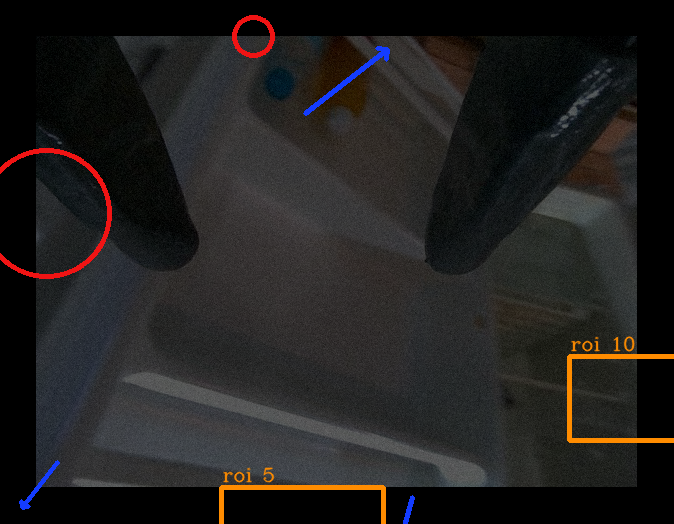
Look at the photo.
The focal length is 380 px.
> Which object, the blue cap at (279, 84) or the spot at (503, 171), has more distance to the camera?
The blue cap at (279, 84).
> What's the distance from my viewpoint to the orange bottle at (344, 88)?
44.2 cm.
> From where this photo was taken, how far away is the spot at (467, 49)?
73.2 cm.
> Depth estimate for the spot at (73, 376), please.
16.7 cm.
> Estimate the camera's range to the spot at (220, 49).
32.8 cm.
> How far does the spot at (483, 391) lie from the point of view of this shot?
38.4 cm.
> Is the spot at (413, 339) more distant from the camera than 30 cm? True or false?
True.
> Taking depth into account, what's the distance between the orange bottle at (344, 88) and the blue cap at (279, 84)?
9.1 cm.
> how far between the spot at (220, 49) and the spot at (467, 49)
58.4 cm.
